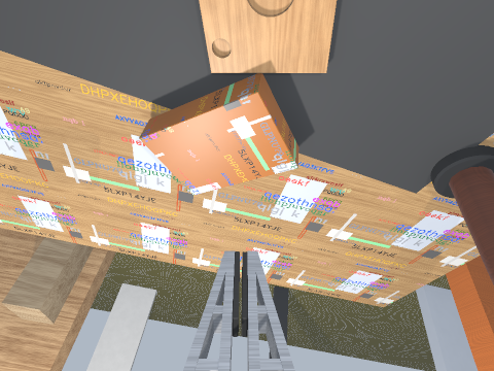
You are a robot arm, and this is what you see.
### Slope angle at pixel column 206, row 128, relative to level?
0 deg

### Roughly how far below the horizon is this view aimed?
40 deg

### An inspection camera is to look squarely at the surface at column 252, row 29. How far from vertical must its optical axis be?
0 deg

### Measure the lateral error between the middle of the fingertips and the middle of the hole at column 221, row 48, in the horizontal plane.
79 mm

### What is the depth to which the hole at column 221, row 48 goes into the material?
6 mm

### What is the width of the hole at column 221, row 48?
21 mm

